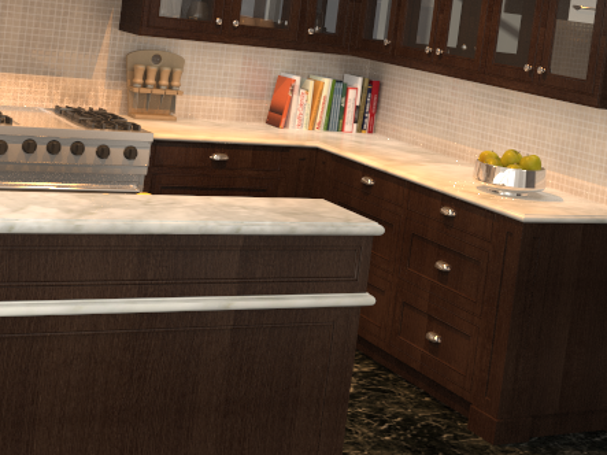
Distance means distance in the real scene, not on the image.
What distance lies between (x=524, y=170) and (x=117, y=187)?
1889mm

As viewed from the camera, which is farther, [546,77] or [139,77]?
[139,77]

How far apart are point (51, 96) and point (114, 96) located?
0.32m

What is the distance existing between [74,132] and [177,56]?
3.23 ft

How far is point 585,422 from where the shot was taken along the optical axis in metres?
5.09

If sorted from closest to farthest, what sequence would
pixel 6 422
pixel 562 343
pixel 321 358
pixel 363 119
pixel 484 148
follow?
pixel 6 422
pixel 321 358
pixel 562 343
pixel 484 148
pixel 363 119

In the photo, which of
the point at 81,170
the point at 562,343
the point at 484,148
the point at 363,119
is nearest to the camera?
the point at 562,343

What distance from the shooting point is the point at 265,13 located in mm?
6158

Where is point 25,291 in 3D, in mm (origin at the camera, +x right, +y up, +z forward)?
(-608, -134, 2741)

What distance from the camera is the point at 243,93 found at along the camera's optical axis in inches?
257

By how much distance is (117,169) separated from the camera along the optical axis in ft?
18.4

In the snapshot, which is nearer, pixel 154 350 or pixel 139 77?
pixel 154 350

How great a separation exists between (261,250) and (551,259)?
2.09m

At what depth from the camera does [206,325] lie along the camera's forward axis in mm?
2970

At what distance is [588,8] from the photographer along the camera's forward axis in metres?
4.79

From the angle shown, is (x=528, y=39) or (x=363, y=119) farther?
(x=363, y=119)

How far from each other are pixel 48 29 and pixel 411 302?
7.35ft

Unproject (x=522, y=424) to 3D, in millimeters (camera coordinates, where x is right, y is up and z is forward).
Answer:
(867, -768, 4876)

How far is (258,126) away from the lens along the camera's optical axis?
253 inches

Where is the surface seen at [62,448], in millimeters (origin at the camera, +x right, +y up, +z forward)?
(-545, -494, 2883)

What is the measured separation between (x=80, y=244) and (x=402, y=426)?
95.9 inches

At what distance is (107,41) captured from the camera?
20.1 feet

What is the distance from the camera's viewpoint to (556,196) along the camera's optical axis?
206 inches
